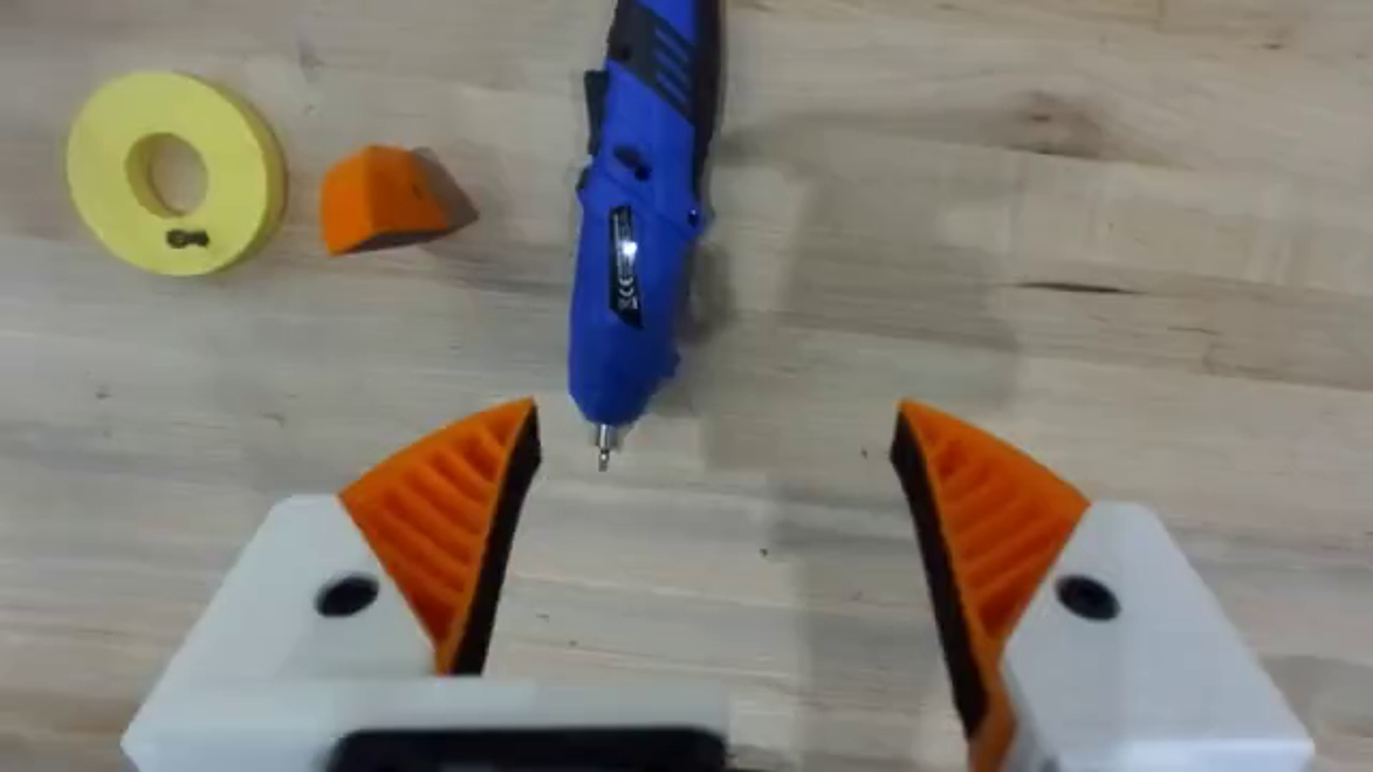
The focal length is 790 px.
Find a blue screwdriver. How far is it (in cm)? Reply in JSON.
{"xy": [655, 82], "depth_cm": 31.6}
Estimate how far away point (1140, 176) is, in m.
0.36
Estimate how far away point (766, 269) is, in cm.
36.9
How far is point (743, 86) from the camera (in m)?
0.35
